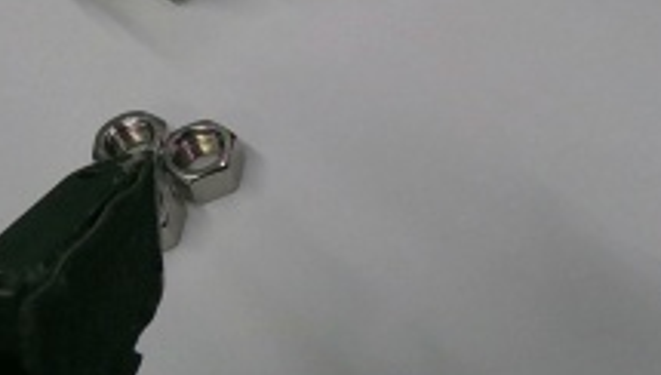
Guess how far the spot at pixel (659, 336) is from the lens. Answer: ~0.158m
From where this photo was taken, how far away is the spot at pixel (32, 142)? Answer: ~0.216m
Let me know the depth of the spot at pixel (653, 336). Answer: ~0.158m
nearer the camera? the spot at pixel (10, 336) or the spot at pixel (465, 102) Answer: the spot at pixel (10, 336)
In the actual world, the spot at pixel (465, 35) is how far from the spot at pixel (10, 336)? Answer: ~0.186m
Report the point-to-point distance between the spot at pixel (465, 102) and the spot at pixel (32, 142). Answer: ~0.139m
